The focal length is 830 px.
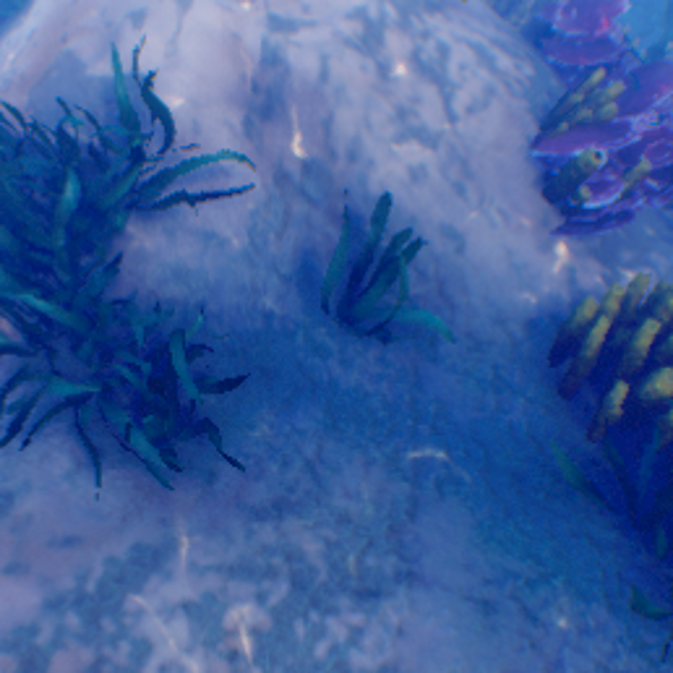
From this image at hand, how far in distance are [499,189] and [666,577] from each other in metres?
3.34

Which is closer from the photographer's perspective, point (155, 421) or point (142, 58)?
point (155, 421)

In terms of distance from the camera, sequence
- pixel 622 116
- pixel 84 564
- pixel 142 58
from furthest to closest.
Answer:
pixel 622 116 > pixel 142 58 > pixel 84 564

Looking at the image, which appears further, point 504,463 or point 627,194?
point 627,194

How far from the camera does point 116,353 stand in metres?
5.45

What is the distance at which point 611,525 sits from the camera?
5618 millimetres

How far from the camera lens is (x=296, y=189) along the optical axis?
6696mm

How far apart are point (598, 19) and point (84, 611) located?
6934 millimetres

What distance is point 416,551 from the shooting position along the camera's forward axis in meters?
5.36

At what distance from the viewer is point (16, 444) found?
5.29m

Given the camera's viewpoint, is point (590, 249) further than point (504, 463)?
Yes

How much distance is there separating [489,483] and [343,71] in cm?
339

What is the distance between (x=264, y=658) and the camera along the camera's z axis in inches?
181

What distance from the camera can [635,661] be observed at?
498cm

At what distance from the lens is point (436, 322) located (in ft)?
19.5

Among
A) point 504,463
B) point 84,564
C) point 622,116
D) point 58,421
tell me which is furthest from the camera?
point 622,116

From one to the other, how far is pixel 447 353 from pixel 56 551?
10.5 feet

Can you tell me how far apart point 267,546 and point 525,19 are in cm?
764

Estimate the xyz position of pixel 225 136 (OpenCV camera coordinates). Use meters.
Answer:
(-0.90, -1.50, 6.68)

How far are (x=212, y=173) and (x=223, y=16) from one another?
1.28 metres

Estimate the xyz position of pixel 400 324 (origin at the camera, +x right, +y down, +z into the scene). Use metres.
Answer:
(0.45, -0.05, 6.52)

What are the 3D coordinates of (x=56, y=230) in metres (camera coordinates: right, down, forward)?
(-1.96, -0.71, 5.73)

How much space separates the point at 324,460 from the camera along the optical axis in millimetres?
5775
